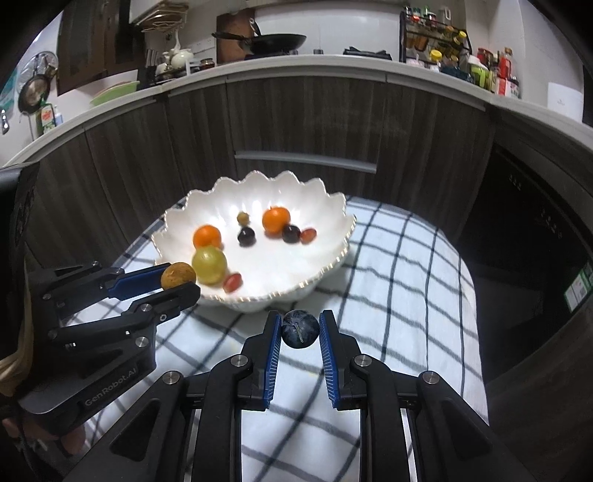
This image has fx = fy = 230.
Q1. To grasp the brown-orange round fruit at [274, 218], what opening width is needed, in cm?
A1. Just about 4.5 centimetres.

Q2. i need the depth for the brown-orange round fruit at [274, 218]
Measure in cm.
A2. 34.1 centimetres.

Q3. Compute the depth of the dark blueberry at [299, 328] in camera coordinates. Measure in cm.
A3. I'd say 11.4 centimetres.

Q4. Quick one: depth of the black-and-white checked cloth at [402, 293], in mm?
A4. I'd estimate 279 millimetres.

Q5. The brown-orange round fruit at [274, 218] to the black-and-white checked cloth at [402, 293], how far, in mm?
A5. About 213 millimetres.

